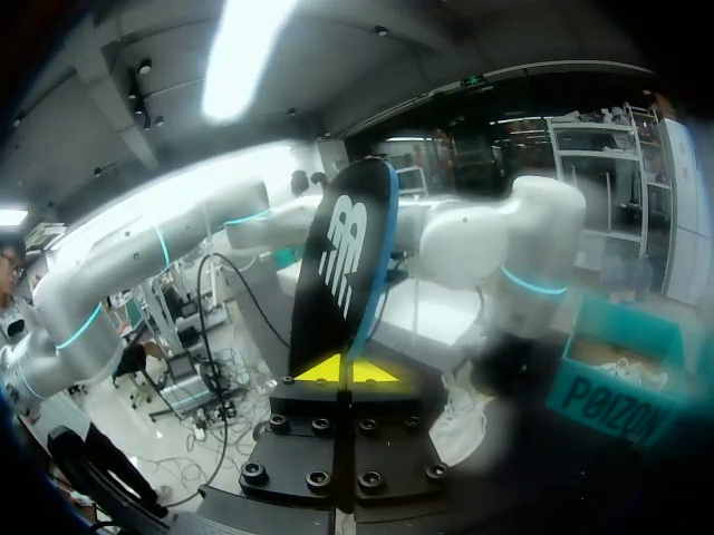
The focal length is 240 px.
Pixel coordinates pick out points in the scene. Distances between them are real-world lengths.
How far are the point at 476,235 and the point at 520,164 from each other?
3790 mm

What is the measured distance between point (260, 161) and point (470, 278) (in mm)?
4744

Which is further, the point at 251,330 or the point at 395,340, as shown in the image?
the point at 251,330

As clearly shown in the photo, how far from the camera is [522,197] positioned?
0.194 meters

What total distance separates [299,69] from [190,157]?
99.68 inches

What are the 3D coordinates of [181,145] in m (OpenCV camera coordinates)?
(-3.162, -2.311, 3.127)

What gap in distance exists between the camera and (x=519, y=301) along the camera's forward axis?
22.0 centimetres

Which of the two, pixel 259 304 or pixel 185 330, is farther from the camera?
pixel 185 330

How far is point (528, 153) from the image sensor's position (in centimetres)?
246.6

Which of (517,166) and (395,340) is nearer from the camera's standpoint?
(395,340)

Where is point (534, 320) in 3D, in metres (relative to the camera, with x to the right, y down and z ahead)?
(0.218, 0.061, 0.210)

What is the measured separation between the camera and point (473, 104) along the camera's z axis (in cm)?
270.8

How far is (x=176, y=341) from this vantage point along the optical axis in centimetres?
160.0

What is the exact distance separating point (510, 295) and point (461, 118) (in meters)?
4.106

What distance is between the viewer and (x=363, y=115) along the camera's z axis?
150.53 inches

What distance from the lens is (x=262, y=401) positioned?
1522 mm

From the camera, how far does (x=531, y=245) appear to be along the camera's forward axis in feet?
0.634
